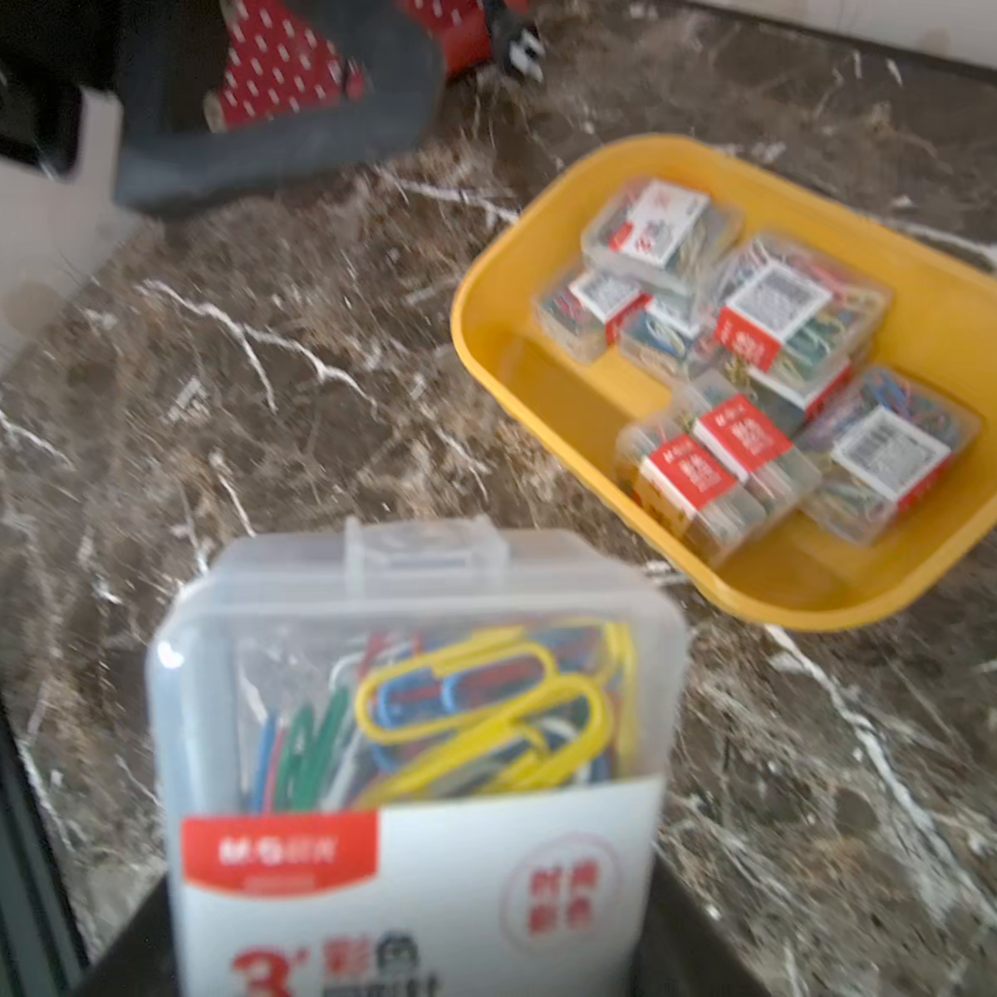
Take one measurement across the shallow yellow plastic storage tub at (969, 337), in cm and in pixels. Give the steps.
Physical span: about 24.7 cm
Opposite edges: (570, 168), (973, 544)
Span in the image = sqrt((973 - 570)^2 + (544 - 168)^2) = 551 px
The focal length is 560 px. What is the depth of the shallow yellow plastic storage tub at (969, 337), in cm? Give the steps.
Depth = focal length * physical span / span in the image = 560 * 24.7 / 551 = 25.1 cm
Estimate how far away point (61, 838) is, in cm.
36.3
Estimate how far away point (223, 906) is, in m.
0.05
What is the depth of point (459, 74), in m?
0.47
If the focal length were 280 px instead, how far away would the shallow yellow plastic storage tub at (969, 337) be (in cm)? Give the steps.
Depth = focal length * physical span / span in the image = 280 * 24.7 / 551 = 12.6 cm
